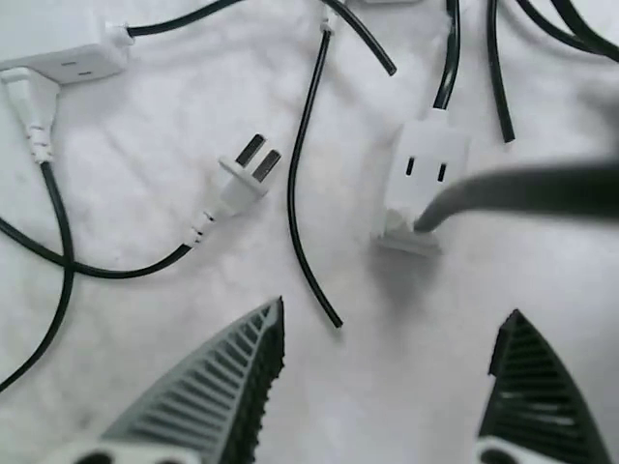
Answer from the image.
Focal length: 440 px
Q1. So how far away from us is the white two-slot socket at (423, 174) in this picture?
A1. 16.0 cm.

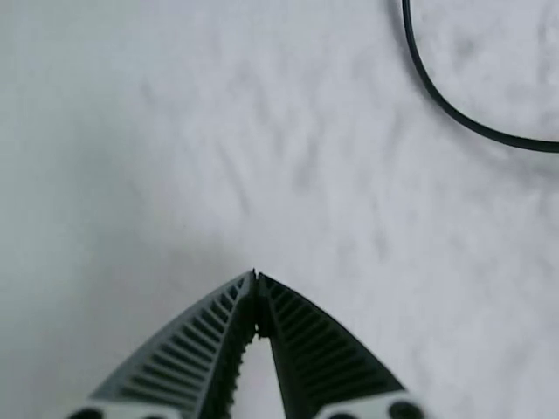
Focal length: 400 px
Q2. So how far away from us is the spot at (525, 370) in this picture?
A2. 13.0 cm.

